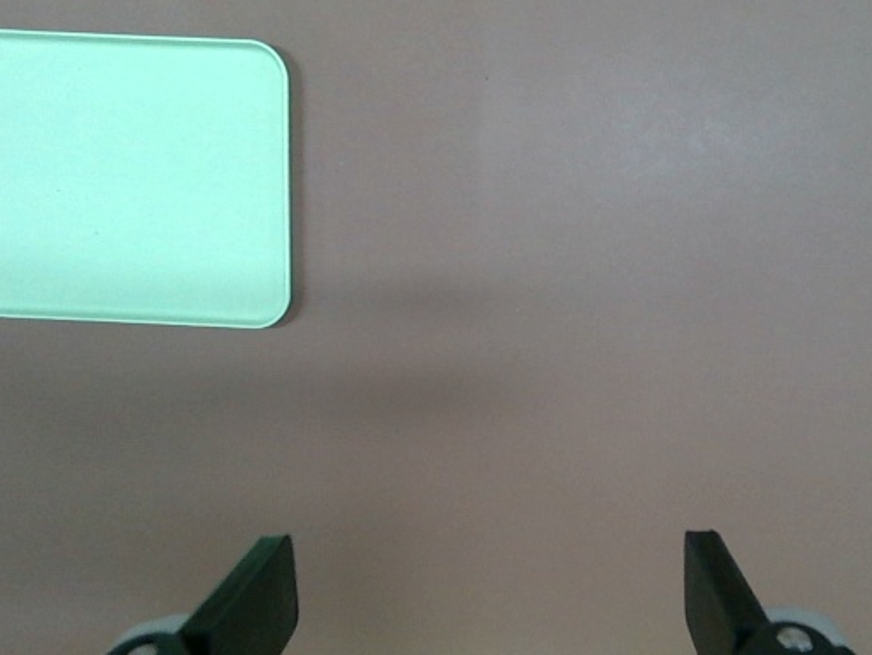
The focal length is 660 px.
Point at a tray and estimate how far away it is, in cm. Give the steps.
Pixel: (137, 153)
Endpoints: (130, 321), (141, 37)
Apparent size = sqrt((141 - 130)^2 + (321 - 37)^2) = 284 px
True size ≈ 26.6 cm
Depth = focal length * true size / apparent size = 660 * 26.6 / 284 = 61.8 cm
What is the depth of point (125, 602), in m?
0.688
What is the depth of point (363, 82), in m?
0.605
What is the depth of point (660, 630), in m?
0.679
